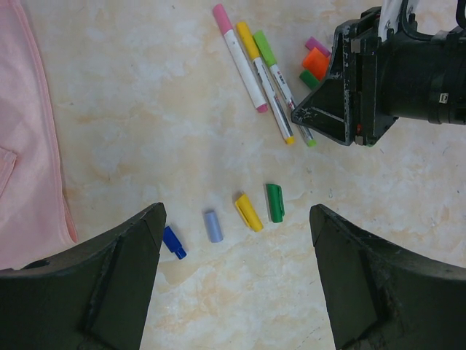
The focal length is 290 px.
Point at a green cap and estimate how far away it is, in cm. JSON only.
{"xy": [259, 38], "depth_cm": 30.9}
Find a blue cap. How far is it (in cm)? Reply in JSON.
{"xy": [212, 225], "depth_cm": 28.4}
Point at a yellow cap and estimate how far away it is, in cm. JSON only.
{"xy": [243, 204], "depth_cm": 29.2}
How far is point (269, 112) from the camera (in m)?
0.32
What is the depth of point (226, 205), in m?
0.30
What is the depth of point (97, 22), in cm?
27.6
